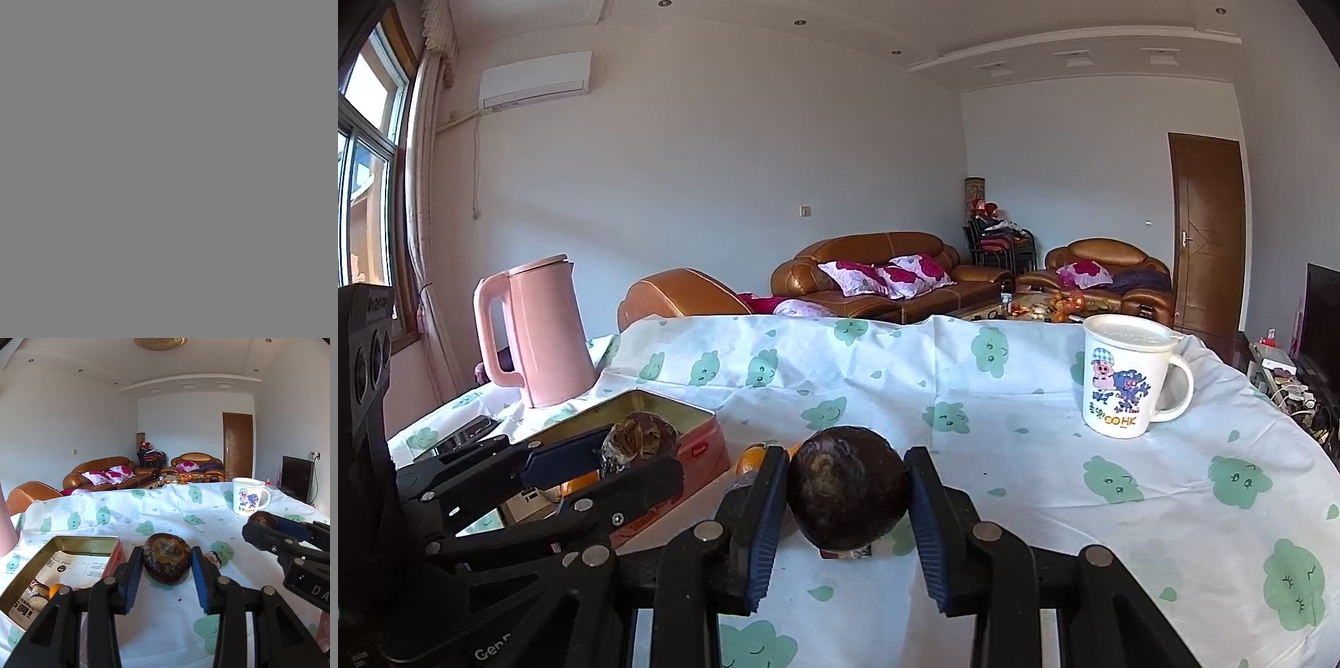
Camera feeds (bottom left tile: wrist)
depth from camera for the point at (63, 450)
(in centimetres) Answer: It's about 227.2 centimetres away.
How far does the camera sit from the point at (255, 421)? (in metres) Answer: Approximately 3.424 metres.
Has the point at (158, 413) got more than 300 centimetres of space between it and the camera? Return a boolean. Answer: true
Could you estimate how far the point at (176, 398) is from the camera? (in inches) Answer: Somewhere near 154.8 inches.
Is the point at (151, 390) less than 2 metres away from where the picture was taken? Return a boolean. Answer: false
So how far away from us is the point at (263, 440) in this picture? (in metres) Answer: 3.190 metres.
